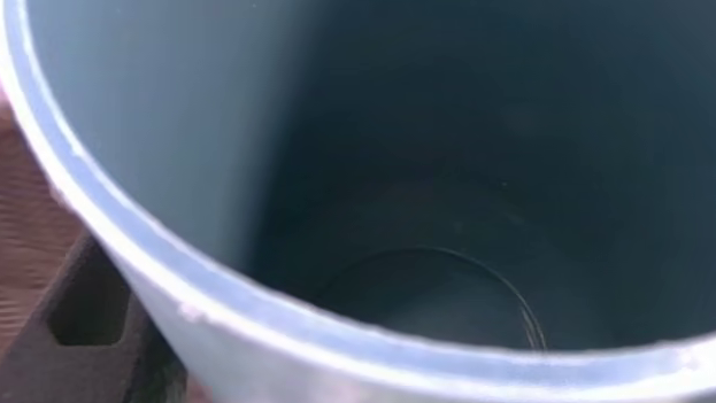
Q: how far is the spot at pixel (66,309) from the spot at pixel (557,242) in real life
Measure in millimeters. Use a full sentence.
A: The actual distance between the spot at pixel (557,242) and the spot at pixel (66,309) is close to 92 mm.
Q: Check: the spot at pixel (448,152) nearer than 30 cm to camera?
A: Yes.
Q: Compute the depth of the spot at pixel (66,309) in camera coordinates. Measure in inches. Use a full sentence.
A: Seen from the camera, the spot at pixel (66,309) lies at a depth of 3.6 in.
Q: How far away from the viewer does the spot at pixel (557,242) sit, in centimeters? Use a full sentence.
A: The spot at pixel (557,242) lies at roughly 14.5 cm from the camera.
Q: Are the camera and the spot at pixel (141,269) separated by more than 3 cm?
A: Yes.
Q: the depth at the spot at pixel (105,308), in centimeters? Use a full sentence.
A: In this image, the depth of the spot at pixel (105,308) is roughly 9.7 cm.
